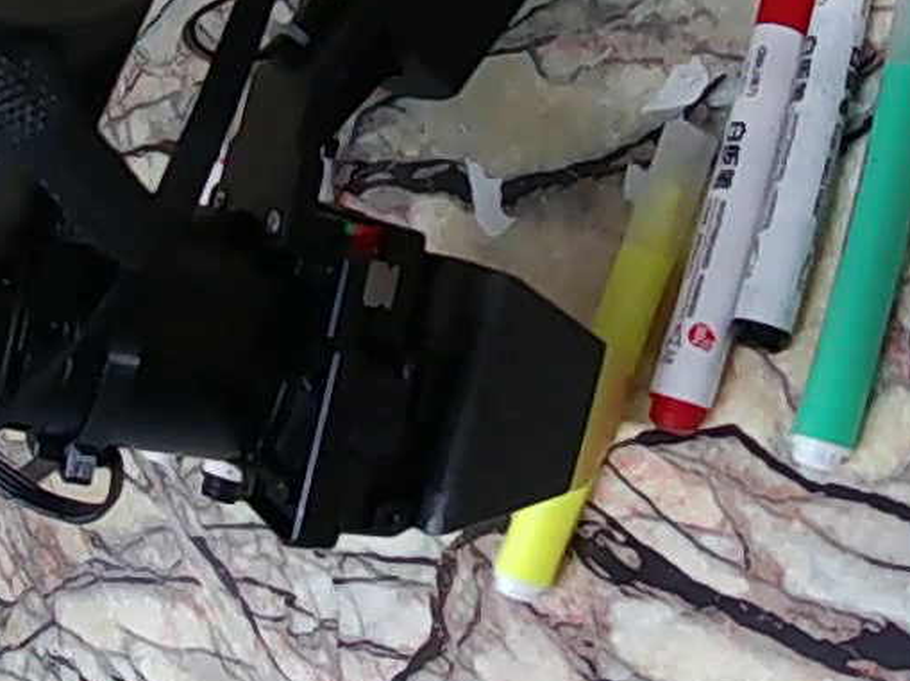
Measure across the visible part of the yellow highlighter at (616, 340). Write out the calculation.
Real size ≈ 13.5 cm
Endpoints: (517, 597), (698, 129)
Apparent size = √((698 − 517)² + (597 − 129)²) = 502 px
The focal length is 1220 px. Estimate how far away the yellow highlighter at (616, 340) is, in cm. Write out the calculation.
Distance from the camera = focal length × real size ÷ apparent size = 1220 × 13.5 ÷ 502 = 32.8 cm
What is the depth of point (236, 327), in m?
0.241
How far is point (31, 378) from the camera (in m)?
0.224
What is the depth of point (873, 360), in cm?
25.8
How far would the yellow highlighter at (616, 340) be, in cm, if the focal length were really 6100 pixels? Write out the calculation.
Distance from the camera = focal length × real size ÷ apparent size = 6100 × 13.5 ÷ 502 = 164.0 cm
